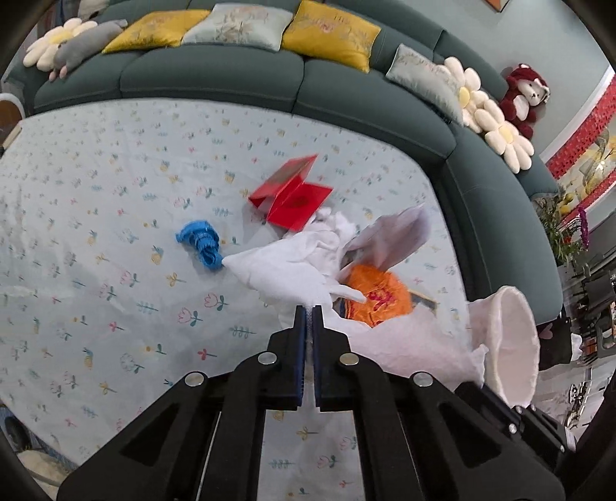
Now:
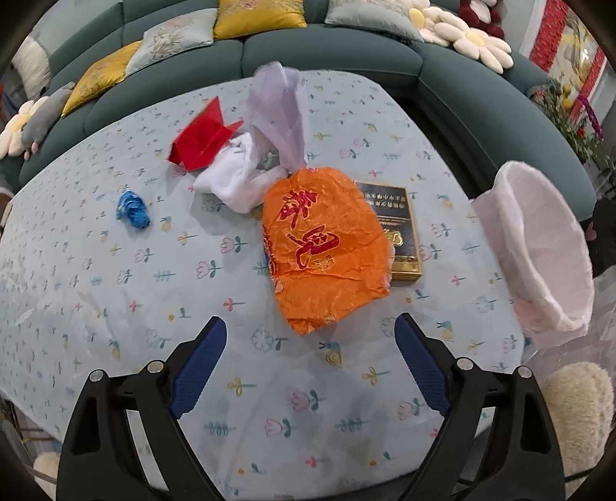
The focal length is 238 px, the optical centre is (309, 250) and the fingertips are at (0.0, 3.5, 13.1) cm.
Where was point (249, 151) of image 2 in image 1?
[344, 239]
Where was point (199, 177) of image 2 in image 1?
[286, 240]
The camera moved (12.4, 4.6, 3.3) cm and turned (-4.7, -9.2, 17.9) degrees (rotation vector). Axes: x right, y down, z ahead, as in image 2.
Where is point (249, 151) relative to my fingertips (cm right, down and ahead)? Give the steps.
In image 1: (344, 239)
Lens distortion: small
Corrected for the turn = (344, 239) rotated by (4.7, 9.2, -17.9) degrees = (376, 202)
Parallax in x = 376 - 249 = 127 px
Pixels from centre = 376 - 309 = 67 px
Depth = (focal length × move right - pixels from centre × move ahead) / parallax = (238 × 12.4 - 67 × 3.3) / 127 = (2951.2 - 221.1) / 127 = 2730.1 / 127 = 21.5 cm
Right of the camera ≈ -5.9 cm
Down from the camera ≈ -9.8 cm
From the fingertips = (right, down, depth) - fingertips = (-5.9, -9.8, 21.5) - (0.0, 3.5, 13.1) = (-5.9, -13.3, 8.4) cm
Would the fingertips close on that exact spot? no
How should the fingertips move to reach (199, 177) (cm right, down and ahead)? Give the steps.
In image 1: (286, 240)
Lens distortion: too large to triangulate
Depth ≈ 20.0 cm
Right of the camera ≈ -10.4 cm
Down from the camera ≈ -6.9 cm
From the fingertips = (right, down, depth) - fingertips = (-10.4, -6.9, 20.0) - (0.0, 3.5, 13.1) = (-10.4, -10.4, 6.9) cm
Would the fingertips close on that exact spot? no
